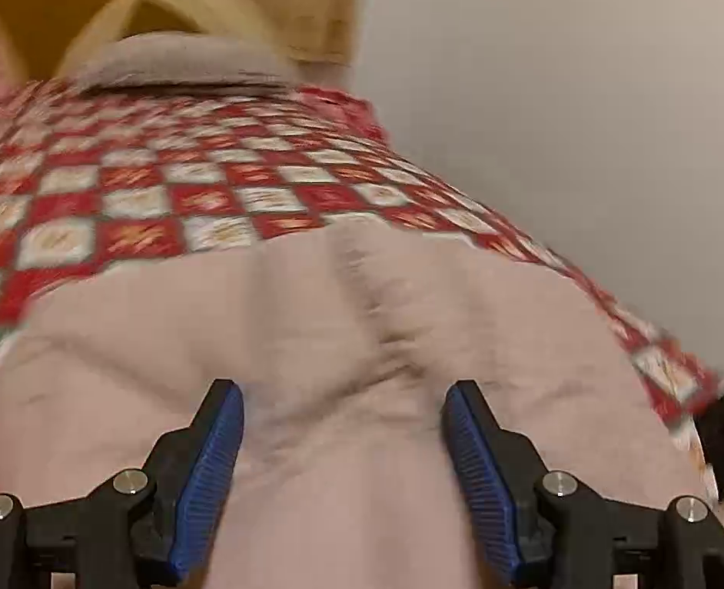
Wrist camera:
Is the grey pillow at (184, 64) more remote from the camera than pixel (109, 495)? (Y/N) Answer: Y
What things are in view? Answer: Bed, pillow, checked cover, pale pinkish fabric, wall, gripper fingers
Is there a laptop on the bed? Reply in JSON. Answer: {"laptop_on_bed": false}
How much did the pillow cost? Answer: The photo can't tell me what the pillow cost.
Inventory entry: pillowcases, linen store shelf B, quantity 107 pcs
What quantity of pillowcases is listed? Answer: 107 pcs
